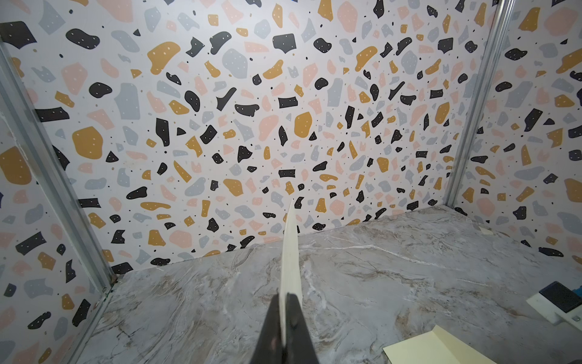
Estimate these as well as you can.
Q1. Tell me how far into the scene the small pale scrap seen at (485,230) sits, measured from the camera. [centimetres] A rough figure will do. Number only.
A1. 66

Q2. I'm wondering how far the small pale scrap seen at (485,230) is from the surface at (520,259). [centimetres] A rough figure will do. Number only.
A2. 13

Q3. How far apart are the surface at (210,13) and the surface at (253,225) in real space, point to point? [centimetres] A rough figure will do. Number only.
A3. 50

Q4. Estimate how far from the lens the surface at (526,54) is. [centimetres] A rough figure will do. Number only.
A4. 58

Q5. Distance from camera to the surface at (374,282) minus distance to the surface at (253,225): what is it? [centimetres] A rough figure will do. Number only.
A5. -15

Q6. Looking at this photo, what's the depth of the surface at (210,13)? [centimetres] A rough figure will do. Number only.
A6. 43

